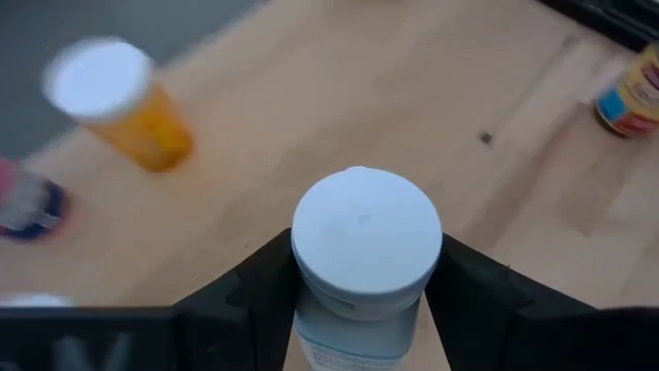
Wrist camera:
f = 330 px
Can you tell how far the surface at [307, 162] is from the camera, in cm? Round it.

The surface at [307, 162] sits about 21 centimetres away.

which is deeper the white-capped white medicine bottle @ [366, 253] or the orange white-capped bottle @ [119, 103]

It would be the orange white-capped bottle.

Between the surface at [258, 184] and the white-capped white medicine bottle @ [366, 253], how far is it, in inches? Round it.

roughly 5 inches

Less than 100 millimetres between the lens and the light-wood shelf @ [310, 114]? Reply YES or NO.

NO

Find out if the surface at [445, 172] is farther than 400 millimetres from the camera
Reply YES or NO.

NO

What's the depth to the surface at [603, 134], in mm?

384 millimetres or so.

